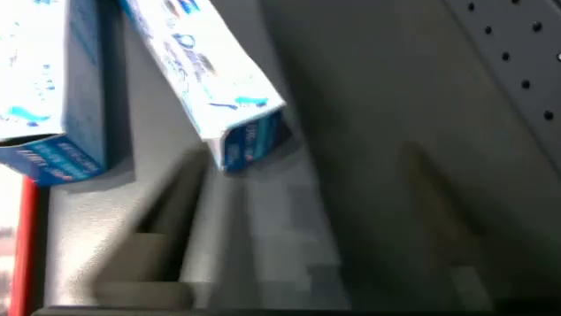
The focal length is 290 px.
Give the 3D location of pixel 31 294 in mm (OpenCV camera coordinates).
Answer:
(-112, 62, 130)

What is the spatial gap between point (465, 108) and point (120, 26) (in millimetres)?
240

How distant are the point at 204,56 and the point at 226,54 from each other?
0.036 feet

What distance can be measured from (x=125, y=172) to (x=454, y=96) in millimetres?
211

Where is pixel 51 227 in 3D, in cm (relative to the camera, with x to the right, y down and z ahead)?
(-11.3, 3.4, 14.3)

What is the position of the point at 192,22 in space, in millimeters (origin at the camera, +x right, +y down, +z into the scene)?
(-46, -71, 152)

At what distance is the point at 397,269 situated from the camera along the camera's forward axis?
0.147m

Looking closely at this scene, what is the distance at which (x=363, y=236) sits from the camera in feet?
0.504

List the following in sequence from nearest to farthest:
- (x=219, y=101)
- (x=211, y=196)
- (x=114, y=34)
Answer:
(x=219, y=101)
(x=211, y=196)
(x=114, y=34)

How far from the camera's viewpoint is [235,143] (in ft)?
0.460

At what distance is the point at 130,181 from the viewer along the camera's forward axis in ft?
0.510

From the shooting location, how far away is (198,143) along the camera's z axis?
168 millimetres

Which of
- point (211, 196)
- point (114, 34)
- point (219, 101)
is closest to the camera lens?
point (219, 101)

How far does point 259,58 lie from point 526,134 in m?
0.182

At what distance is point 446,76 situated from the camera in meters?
0.201

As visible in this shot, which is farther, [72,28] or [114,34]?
[114,34]

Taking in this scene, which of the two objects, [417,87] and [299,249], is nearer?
[299,249]

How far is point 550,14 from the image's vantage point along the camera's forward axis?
174 millimetres

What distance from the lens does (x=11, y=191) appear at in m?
0.144

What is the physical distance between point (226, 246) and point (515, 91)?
8.26 inches

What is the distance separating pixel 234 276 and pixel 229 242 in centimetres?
1.7

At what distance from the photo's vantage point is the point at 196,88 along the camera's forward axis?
0.444 feet

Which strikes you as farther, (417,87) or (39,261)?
(417,87)
